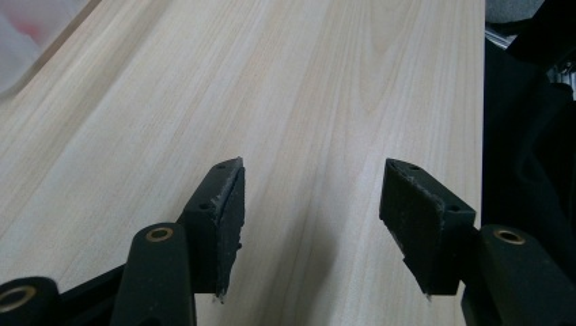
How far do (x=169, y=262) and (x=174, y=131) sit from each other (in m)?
0.087

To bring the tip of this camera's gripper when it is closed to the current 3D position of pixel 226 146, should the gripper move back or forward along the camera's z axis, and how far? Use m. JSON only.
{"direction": "forward", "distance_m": 0.021}

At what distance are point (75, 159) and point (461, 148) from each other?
0.186m

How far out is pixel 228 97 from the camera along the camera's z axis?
14.3 cm

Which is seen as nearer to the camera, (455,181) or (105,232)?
(105,232)

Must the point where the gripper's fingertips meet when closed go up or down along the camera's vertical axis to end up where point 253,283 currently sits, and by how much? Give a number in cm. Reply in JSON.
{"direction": "down", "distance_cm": 4.0}

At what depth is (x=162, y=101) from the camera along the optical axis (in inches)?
5.34

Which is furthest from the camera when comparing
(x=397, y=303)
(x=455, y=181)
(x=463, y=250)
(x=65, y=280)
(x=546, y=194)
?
(x=546, y=194)

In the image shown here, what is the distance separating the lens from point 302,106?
0.150m

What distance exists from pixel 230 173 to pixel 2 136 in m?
0.103

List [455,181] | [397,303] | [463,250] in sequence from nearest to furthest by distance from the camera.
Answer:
[463,250], [397,303], [455,181]

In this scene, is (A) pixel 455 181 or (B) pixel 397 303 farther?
(A) pixel 455 181

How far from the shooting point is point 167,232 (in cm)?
6.5

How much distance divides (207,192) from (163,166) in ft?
0.195

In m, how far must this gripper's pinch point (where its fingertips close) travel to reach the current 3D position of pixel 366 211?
0.039

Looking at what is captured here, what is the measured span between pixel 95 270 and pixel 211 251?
0.068 metres

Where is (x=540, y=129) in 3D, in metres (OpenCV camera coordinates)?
(0.207, -0.028, 0.240)

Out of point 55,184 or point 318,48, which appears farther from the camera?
point 318,48

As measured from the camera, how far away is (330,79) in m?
0.159

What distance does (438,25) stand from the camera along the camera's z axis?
0.191 m

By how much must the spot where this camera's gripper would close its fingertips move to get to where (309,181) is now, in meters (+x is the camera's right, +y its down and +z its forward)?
(0.000, 0.001, 0.023)

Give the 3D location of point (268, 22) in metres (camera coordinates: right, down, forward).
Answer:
(-0.011, -0.079, 0.164)

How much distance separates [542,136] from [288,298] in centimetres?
25.4

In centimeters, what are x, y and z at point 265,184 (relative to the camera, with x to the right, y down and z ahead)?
(-1.0, 0.9, 13.2)

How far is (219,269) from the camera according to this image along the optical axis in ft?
0.232

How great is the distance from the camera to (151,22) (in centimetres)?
14.9

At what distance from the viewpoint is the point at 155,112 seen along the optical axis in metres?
0.133
